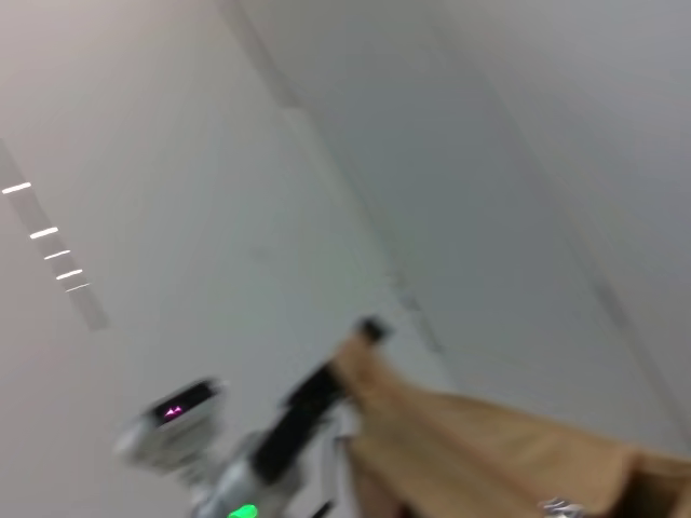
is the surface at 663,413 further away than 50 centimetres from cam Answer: yep
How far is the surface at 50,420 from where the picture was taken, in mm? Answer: Close to 842 millimetres.
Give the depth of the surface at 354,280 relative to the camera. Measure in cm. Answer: It's roughly 101.5 centimetres from the lens.
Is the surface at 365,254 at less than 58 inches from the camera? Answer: yep
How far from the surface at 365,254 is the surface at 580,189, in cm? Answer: Best guess: 40.7 centimetres.
